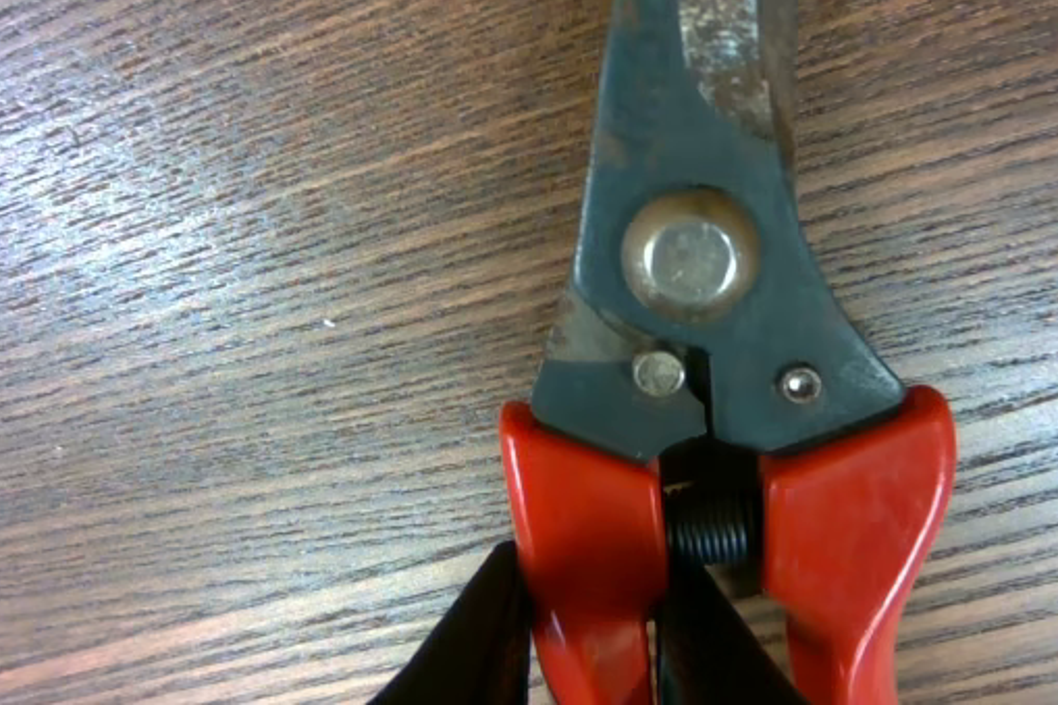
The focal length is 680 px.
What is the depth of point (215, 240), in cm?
8.6
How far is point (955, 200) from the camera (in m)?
0.078
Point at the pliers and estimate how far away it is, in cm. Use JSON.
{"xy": [720, 441], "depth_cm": 8.1}
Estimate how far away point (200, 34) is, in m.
0.079
